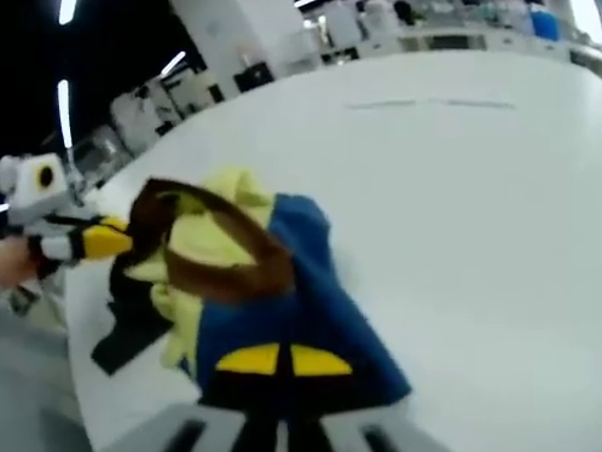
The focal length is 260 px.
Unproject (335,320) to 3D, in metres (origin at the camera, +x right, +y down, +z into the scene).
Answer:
(0.017, 0.045, 0.114)

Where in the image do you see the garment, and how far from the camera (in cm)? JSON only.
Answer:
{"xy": [291, 278], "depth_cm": 12.3}

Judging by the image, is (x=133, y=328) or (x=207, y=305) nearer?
(x=207, y=305)

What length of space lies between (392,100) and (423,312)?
35.8cm

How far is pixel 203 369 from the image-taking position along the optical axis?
0.339 ft

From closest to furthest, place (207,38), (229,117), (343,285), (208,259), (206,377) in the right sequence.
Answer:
(206,377) < (208,259) < (343,285) < (229,117) < (207,38)

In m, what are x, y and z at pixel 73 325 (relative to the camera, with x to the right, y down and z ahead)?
(-0.325, 0.146, 0.233)

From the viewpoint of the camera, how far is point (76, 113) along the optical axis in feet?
11.143

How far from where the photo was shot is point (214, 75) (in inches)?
108.16

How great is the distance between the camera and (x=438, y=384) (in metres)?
0.090

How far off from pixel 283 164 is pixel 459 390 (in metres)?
0.301

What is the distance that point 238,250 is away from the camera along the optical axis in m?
0.140

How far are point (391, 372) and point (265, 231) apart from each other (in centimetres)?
9.9

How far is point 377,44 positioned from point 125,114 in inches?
211.84

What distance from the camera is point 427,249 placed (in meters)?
0.151

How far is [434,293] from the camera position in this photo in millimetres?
127

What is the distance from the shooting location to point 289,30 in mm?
2385

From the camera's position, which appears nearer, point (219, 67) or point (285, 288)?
point (285, 288)
